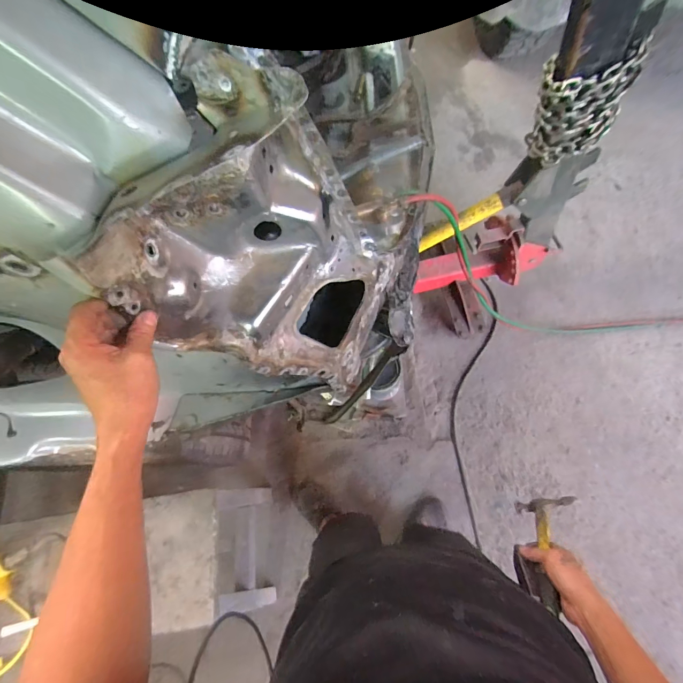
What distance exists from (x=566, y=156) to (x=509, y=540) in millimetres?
1162

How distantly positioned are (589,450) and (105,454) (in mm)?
1444

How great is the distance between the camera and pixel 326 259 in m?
0.529

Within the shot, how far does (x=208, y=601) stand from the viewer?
2.249ft

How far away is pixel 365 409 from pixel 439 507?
1.382 ft

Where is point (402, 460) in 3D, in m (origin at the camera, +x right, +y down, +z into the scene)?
(0.227, 0.440, 1.306)

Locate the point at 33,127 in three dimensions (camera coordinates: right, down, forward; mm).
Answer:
(-238, -166, 272)

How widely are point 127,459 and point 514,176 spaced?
1.195 meters

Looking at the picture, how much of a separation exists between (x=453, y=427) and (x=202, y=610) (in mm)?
970

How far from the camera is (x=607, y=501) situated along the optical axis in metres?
1.187

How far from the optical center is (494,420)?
1.315 meters

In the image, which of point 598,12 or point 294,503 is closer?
point 598,12

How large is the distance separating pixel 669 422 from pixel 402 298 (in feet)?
3.802

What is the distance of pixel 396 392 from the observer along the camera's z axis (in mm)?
1377

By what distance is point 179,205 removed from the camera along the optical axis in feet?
1.196

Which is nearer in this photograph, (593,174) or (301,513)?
(301,513)

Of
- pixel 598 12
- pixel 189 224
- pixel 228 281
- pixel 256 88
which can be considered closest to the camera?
pixel 256 88

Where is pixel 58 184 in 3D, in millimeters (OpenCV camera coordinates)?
(-233, -130, 291)

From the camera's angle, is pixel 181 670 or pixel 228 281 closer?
pixel 228 281

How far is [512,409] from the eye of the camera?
131.7 cm

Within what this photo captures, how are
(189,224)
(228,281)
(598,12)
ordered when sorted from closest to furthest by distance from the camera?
(189,224)
(228,281)
(598,12)

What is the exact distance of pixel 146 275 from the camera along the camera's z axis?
35.5cm

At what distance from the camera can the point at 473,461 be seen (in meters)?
1.281
